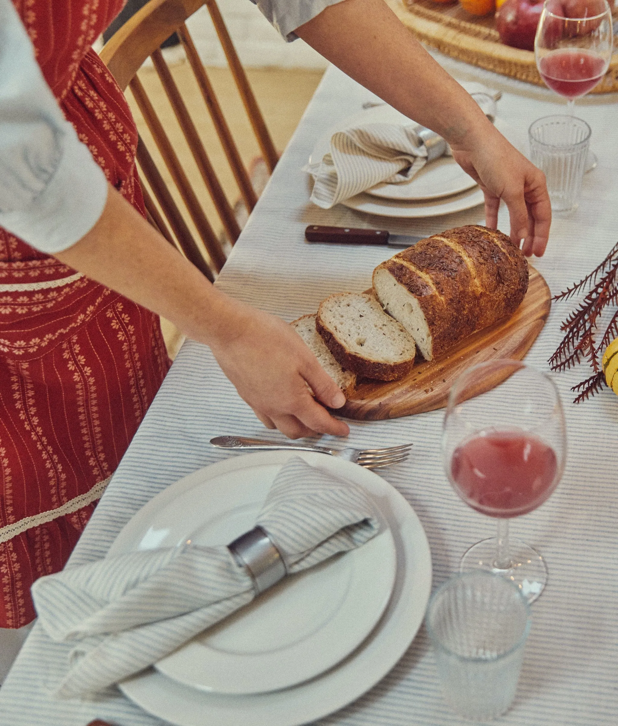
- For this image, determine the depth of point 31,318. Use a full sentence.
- The estimated depth of point 31,318 from the camera is 1306 mm.
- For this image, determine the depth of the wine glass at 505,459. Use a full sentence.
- The estimated depth of the wine glass at 505,459 from the camera is 979 mm.
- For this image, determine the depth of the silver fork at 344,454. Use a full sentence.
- The estimated depth of the silver fork at 344,454 from the camera is 1168 mm.
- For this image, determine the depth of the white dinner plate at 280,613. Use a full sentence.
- The estimated depth of the white dinner plate at 280,613 from the camera is 1005 mm.
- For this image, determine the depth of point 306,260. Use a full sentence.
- The estimated depth of point 306,260 from the camera is 1474 mm.
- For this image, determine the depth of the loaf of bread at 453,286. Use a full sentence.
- The estimated depth of the loaf of bread at 453,286 from the camera is 1291 mm.
